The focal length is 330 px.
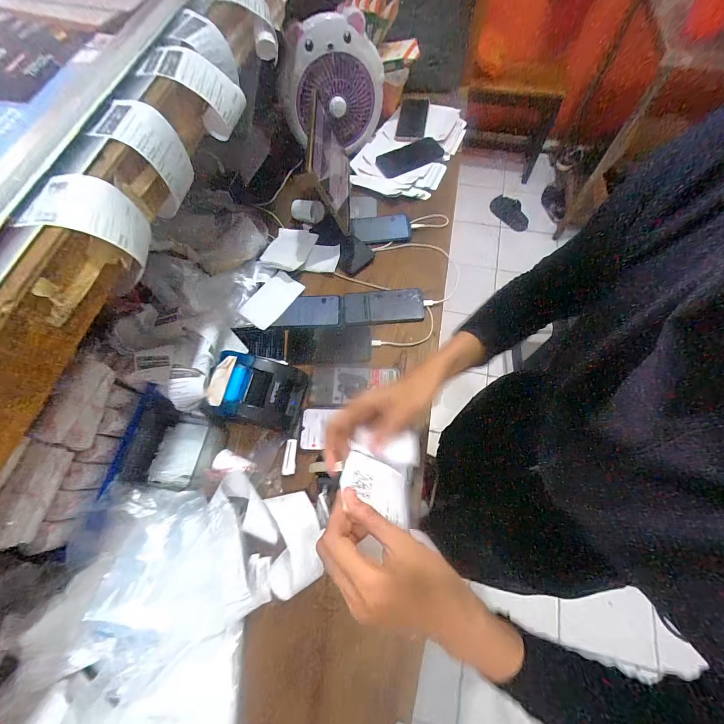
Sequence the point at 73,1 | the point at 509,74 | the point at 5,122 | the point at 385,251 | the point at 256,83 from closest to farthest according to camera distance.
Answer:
the point at 5,122 < the point at 73,1 < the point at 256,83 < the point at 385,251 < the point at 509,74

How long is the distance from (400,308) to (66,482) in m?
0.61

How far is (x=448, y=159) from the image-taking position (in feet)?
2.90

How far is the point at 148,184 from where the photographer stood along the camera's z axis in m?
0.34

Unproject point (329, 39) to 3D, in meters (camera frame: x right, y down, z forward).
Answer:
(-0.065, -0.645, 0.656)

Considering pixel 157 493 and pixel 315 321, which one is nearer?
pixel 157 493

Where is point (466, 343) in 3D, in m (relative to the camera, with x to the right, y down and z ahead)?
(0.114, -0.021, 0.359)

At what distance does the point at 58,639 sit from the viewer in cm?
43.7

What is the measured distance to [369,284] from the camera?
71.2 centimetres

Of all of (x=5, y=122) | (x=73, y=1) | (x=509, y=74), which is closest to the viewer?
(x=5, y=122)

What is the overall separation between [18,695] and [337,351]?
62.0cm

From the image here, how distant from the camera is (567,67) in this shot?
1.07 meters

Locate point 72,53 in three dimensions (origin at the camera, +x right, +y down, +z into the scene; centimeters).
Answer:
(-31.3, -33.4, 35.6)

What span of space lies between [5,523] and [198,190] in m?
0.58

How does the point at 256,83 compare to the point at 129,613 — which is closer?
the point at 129,613

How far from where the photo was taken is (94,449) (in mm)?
487

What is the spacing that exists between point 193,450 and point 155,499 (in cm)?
9.1

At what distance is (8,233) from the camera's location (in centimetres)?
25.7

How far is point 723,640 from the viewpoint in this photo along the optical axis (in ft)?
0.88

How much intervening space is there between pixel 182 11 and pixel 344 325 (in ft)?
1.56

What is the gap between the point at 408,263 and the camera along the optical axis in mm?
735

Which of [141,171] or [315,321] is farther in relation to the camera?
[315,321]

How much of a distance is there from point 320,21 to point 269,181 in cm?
33.1
